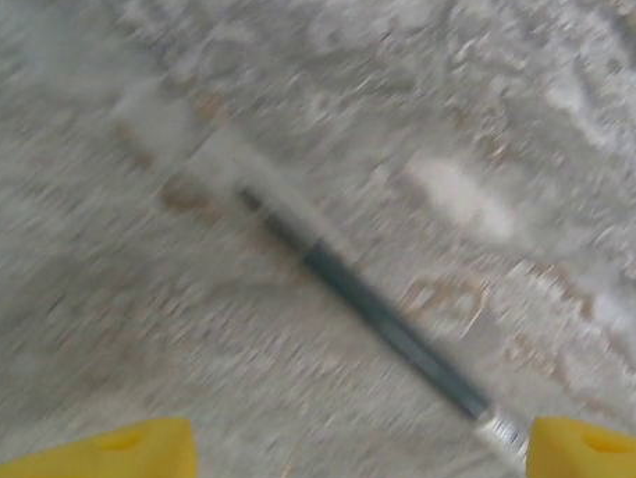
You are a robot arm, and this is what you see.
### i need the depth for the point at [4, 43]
98 mm.

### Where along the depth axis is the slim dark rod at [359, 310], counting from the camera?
120 mm, roughly.

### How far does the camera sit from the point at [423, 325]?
Looks like 128 mm.

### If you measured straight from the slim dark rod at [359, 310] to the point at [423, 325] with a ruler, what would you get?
My estimate is 18 mm.

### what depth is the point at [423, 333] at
Estimated at 128 mm.

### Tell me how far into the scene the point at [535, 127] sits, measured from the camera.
133 mm.

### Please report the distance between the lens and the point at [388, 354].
Estimated at 126 mm.

